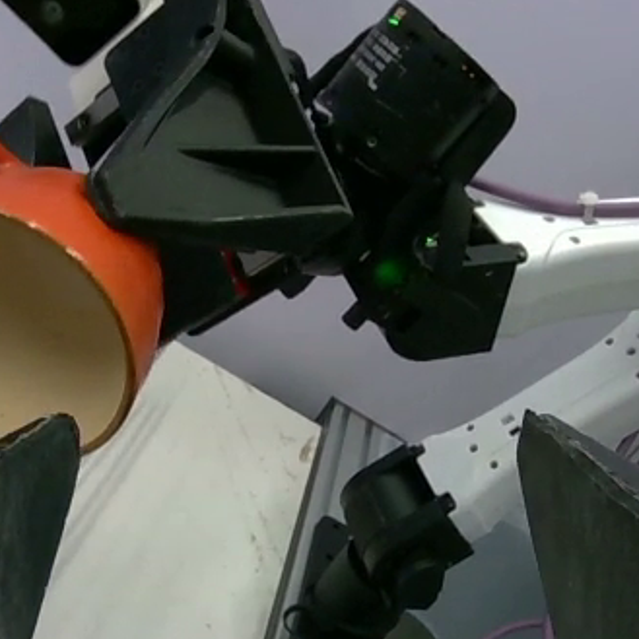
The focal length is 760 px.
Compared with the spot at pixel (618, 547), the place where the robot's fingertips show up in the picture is higher.
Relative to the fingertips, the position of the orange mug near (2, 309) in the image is higher.
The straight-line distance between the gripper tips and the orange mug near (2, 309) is 0.07 m.
